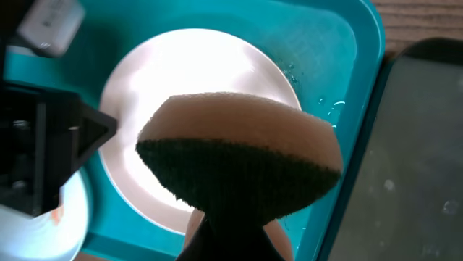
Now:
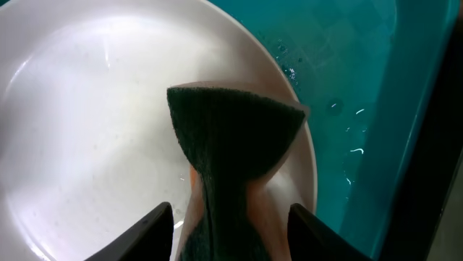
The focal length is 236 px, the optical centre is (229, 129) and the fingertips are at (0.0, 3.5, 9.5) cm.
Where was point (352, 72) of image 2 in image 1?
[332, 81]
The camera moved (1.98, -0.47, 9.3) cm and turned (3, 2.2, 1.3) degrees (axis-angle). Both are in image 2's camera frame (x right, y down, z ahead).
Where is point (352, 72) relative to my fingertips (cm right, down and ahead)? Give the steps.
Same point in image 1: (332, 81)
Lens distortion: small
With the camera's turn undone = (332, 81) rotated by (-3, -2.2, -1.3) degrees = (320, 92)
Disparity in x = 320 - 352 = -32 px
Pixels from centre = 320 - 229 = 91 px
Depth = (focal length * move right - pixels from centre * move ahead) / disparity = (236 * 1.98 - 91 * 9.3) / (-32) = (467.28 - 846.3) / (-32) = -379.02 / (-32) = 11.8 cm
Right of the camera = (x - centre x) * depth / focal length = (352 - 229) * 11.8 / 236 = 6.2 cm
Down from the camera = (y - centre y) * depth / focal length = (72 - 129) * 11.8 / 236 = -2.9 cm
From the fingertips = (right, down, depth) - fingertips = (6.2, -2.9, 11.8) - (0.0, 3.5, 9.5) = (6.2, -6.4, 2.3) cm
Between the fingers? no
